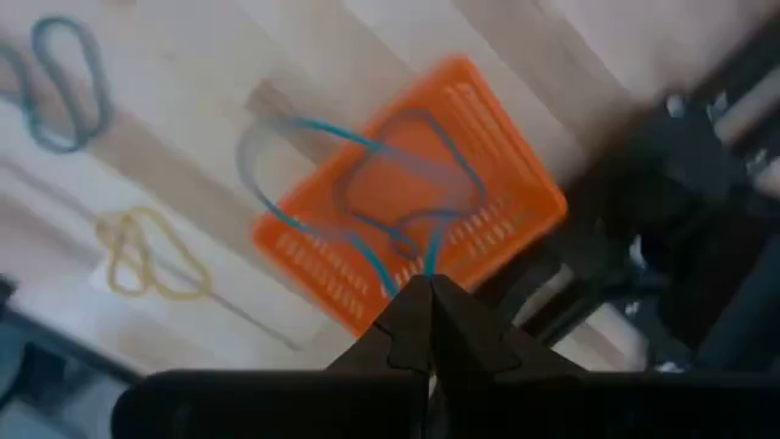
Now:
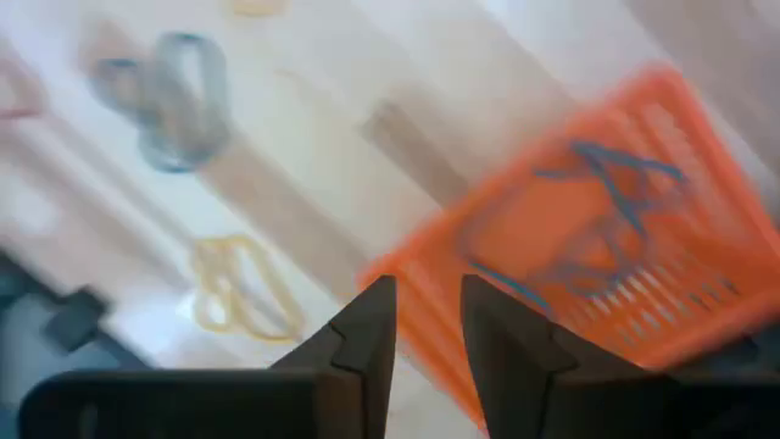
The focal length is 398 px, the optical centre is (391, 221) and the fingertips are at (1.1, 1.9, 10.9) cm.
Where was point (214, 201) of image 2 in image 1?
[110, 177]
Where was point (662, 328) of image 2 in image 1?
[496, 243]
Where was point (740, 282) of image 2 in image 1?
[538, 209]
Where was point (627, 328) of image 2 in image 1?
[475, 247]
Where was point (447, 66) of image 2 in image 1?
[307, 48]
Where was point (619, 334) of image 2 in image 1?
[470, 253]
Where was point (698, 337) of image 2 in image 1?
[518, 246]
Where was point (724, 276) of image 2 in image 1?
[530, 205]
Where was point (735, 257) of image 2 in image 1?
[537, 192]
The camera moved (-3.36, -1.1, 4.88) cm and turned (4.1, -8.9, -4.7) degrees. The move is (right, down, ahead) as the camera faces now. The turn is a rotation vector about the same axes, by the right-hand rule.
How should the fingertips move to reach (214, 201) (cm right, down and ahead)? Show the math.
Same point in image 1: (110, 177)
Lens distortion: small, but there's too little parallax to triangulate reliably
Depth by eye ≈ 24.4 cm
Right of the camera ≈ -11.0 cm
Down from the camera ≈ -1.2 cm
Offset = (right, down, depth) − fingertips = (-11.0, -1.2, 24.4) − (1.1, 1.9, 10.9) = (-12.1, -3.1, 13.5) cm
Would the fingertips close on that exact spot? no
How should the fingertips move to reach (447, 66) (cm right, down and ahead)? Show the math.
Same point in image 1: (307, 48)
Lens distortion: small
With the camera's turn undone = (307, 48) rotated by (-4.1, 8.9, 4.7) degrees = (384, 80)
Disparity in x = 384 − 447 = -63 px
Pixels from centre = 384 − 391 = -7 px
Depth = (focal length × move right − pixels from centre × move ahead) / disparity = (398 × (-3.36) − (-7) × 4.88) / (-63) = (-1337.28 − (-34.16)) / (-63) = -1303.12 / (-63) = 20.7 cm
Right of the camera = (x − centre x) × depth / focal length = (447 − 391) × 20.7 / 398 = 2.9 cm
Down from the camera = (y − centre y) × depth / focal length = (66 − 221) × 20.7 / 398 = -8.1 cm
Offset = (right, down, depth) − fingertips = (2.9, -8.1, 20.7) − (1.1, 1.9, 10.9) = (1.8, -10.0, 9.8) cm
Would the fingertips close on that exact spot? no
